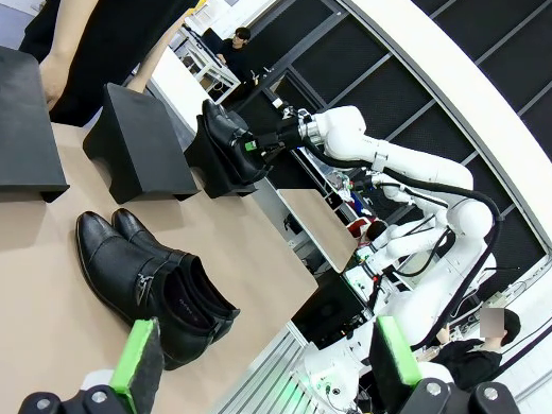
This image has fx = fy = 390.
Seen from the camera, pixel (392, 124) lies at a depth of 421.4 centimeters.
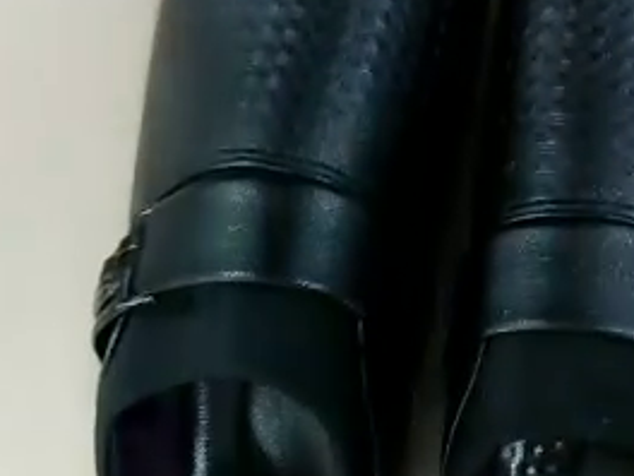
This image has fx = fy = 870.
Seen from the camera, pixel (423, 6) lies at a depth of 18.6 centimeters.
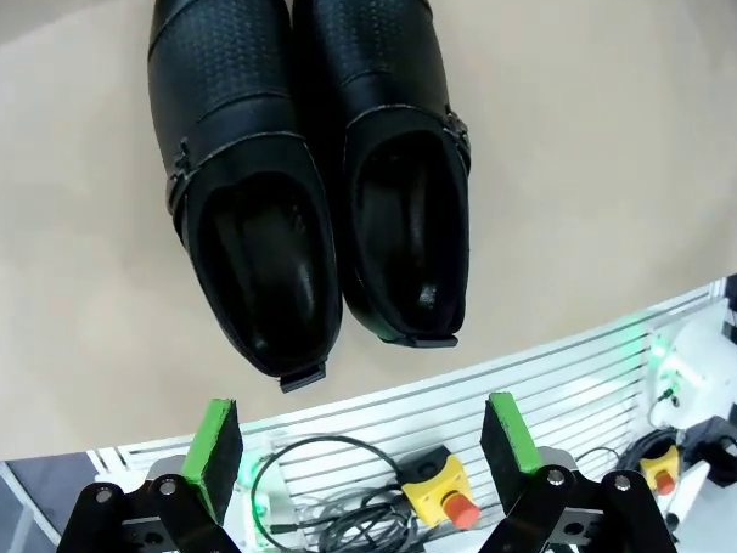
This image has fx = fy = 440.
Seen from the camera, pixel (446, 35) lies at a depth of 26.9 centimeters.
